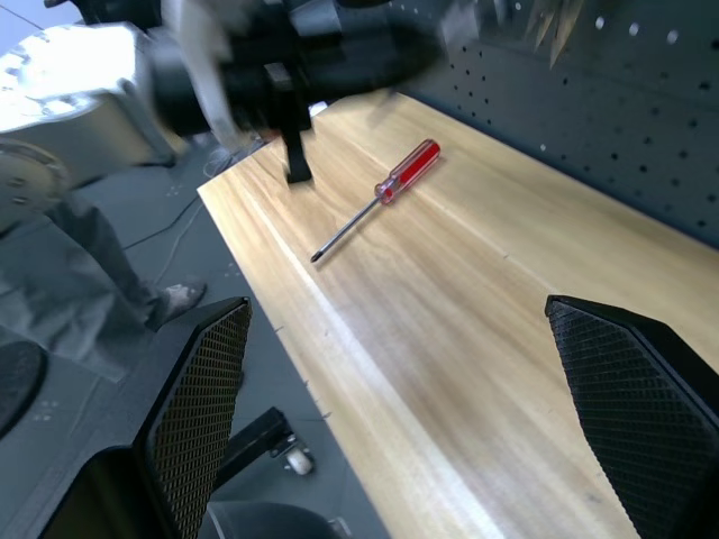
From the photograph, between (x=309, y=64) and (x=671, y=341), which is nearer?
(x=671, y=341)

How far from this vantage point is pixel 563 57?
12.75 inches

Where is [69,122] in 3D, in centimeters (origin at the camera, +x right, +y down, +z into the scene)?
(-12.3, -6.3, 18.8)

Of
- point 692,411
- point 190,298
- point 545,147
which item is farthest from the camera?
point 190,298

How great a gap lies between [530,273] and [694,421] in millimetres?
298

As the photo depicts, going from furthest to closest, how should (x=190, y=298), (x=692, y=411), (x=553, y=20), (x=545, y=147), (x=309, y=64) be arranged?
(x=190, y=298), (x=545, y=147), (x=553, y=20), (x=309, y=64), (x=692, y=411)

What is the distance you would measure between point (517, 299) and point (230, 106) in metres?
0.245

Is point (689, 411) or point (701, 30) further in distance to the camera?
point (701, 30)

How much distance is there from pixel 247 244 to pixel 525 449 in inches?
13.17

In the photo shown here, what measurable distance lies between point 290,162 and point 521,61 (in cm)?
25.5

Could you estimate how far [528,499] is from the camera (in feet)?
0.837

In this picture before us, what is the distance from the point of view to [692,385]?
63mm

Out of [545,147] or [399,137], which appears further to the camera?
[399,137]

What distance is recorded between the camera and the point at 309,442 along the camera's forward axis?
102.9cm

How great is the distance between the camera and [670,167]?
30.3 centimetres

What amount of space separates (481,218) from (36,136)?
0.325 meters

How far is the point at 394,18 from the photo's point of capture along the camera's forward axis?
222mm

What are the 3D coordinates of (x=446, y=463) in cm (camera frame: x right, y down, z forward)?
(5.8, 12.4, 28.2)

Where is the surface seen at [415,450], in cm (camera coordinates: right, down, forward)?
(4.0, 12.0, 29.2)

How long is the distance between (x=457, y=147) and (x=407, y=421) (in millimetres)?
295

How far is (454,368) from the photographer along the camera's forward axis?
0.318 meters

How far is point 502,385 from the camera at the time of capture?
29.9 cm

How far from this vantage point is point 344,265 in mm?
415
